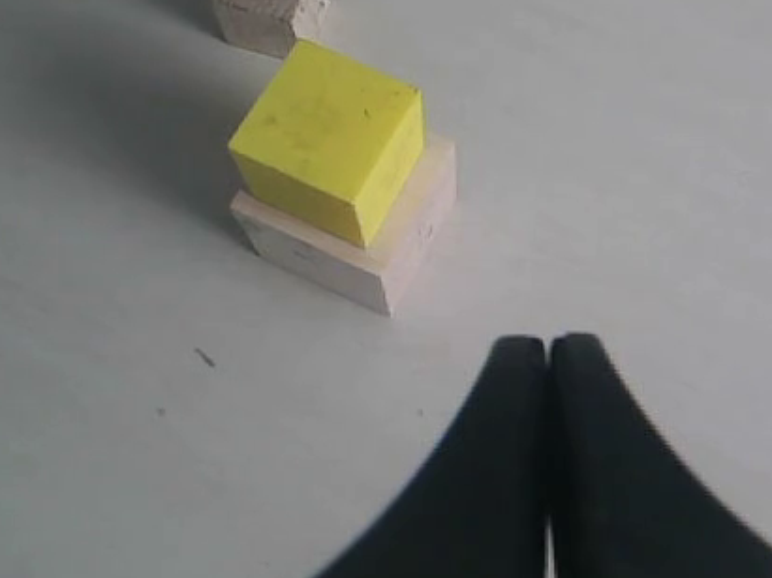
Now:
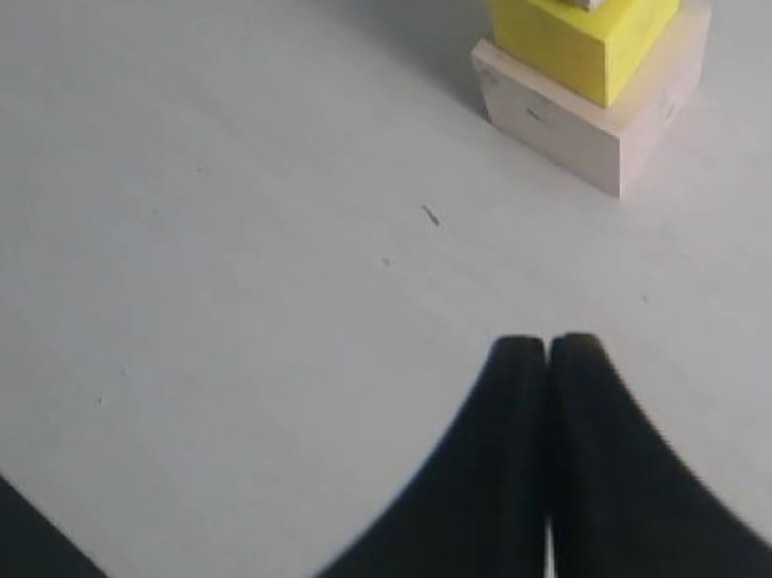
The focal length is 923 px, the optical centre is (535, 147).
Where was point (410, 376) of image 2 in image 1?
[195, 525]
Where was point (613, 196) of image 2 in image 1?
[384, 315]
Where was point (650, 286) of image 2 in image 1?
[425, 399]
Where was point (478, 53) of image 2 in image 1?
[237, 206]
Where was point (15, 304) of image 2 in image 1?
out of view
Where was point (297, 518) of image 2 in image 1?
out of view
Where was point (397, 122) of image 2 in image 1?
[162, 266]
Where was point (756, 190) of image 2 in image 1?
[514, 294]
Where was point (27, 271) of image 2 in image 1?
out of view
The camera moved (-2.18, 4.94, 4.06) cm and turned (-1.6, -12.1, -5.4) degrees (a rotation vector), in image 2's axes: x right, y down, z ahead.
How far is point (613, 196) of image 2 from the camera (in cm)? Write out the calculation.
Match in image 1: (384, 315)
Lens distortion: small
Corrected for the turn = (384, 315) rotated by (1.6, 12.1, 5.4) degrees = (567, 281)
Disparity in y = 281 - 196 = 85 px
Pixels from centre = 281 - 147 = 134 px
Depth = (focal length · move down - pixels from centre · move ahead) / disparity = (923 · 4.94 - 134 · 4.06) / 85 = (4559.62 - 544.04) / 85 = 4015.58 / 85 = 47.2 cm
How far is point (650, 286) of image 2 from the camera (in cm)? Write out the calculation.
Match in image 1: (425, 399)
Lens distortion: small
Corrected for the turn = (425, 399) rotated by (1.6, 12.1, 5.4) degrees = (599, 368)
Disparity in y = 368 - 286 = 82 px
Pixels from centre = 368 - 147 = 221 px
Depth = (focal length · move down - pixels from centre · move ahead) / disparity = (923 · 4.94 - 221 · 4.06) / 82 = (4559.62 - 897.26) / 82 = 3662.36 / 82 = 44.7 cm
